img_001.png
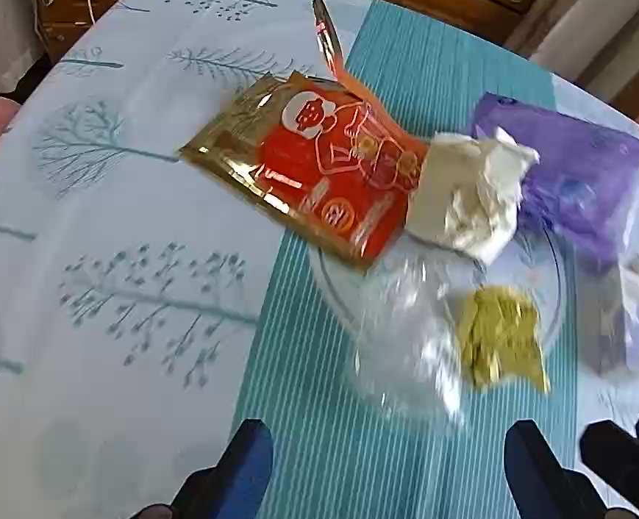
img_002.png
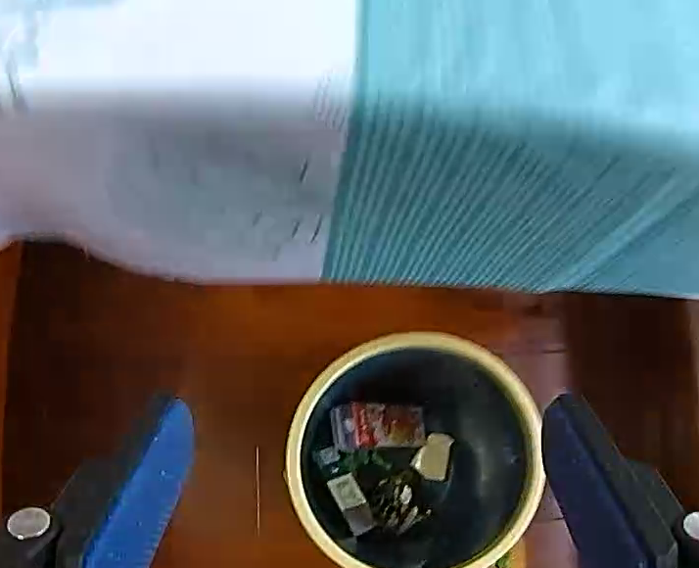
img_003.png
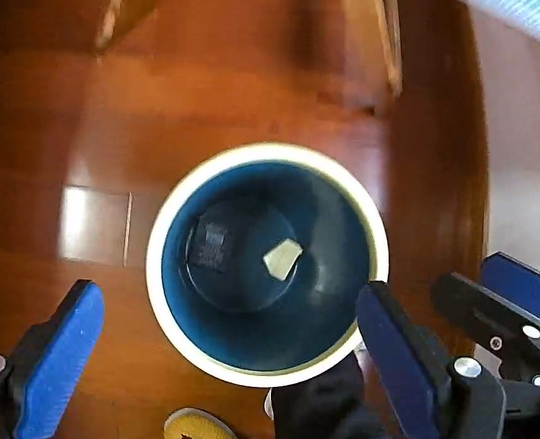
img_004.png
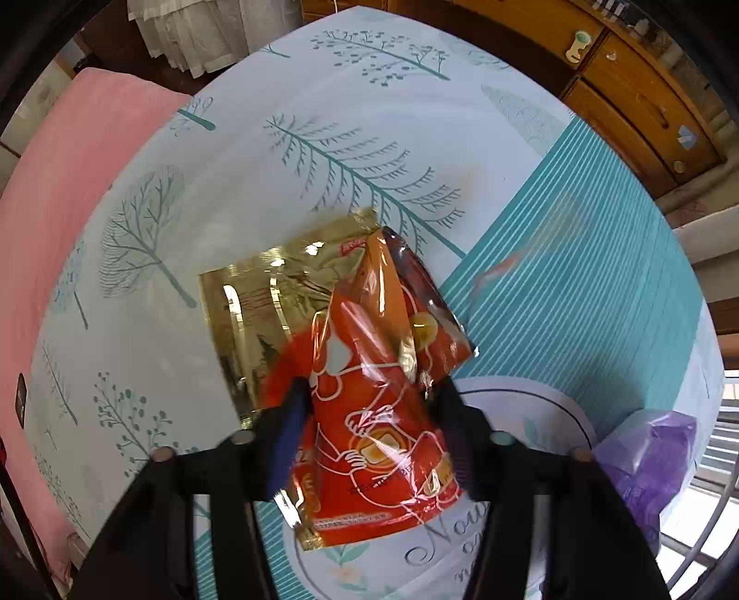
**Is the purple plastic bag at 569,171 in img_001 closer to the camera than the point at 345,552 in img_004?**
Nope.

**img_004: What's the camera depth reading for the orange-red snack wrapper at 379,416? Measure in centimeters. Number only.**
9.3

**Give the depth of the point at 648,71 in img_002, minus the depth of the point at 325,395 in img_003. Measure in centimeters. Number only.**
-27.8

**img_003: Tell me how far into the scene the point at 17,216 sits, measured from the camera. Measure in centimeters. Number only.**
55.7

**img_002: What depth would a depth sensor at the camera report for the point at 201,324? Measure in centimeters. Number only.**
79.9

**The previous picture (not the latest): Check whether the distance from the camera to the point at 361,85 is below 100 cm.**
Yep.

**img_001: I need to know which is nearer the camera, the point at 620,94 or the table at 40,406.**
table at 40,406

